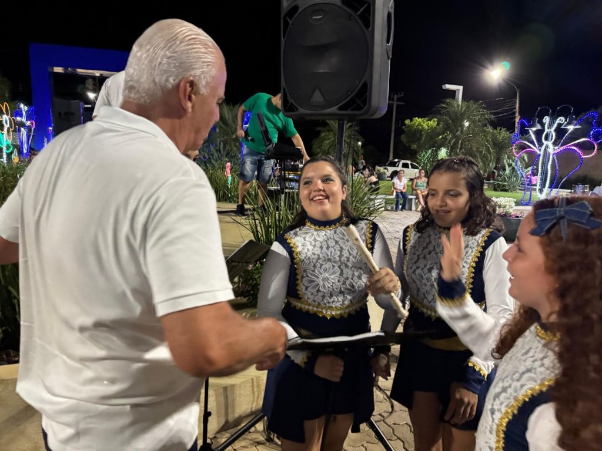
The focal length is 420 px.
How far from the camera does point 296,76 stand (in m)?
2.25

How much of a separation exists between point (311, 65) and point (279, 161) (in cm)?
432

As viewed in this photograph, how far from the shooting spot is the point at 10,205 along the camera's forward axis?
1071 mm

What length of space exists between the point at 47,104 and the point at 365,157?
34.3 metres

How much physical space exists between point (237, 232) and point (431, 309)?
138 inches

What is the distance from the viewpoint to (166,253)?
0.77m

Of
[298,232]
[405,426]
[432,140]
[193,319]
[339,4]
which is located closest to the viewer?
[193,319]

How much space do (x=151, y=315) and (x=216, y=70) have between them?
0.56 meters

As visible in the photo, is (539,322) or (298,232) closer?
(539,322)

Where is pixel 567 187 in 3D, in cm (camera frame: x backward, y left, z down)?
(-2820, -1804, -257)

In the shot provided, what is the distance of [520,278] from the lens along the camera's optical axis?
1027mm

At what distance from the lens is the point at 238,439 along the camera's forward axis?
2439mm

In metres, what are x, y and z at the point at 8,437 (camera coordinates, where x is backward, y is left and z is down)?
(-1.94, 1.36, 0.99)

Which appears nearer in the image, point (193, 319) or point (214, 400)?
point (193, 319)

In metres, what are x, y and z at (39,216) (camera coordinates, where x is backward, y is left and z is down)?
(-0.87, 0.55, -0.02)

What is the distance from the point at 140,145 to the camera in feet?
2.68

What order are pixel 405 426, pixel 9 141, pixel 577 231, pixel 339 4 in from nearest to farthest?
pixel 577 231 < pixel 339 4 < pixel 405 426 < pixel 9 141

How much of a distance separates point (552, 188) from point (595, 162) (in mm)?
19038

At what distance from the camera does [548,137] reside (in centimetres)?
1570

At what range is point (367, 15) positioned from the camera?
2.04 metres

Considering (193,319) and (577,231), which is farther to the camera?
(577,231)

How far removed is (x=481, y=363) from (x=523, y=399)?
0.70 meters

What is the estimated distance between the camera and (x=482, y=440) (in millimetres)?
1052
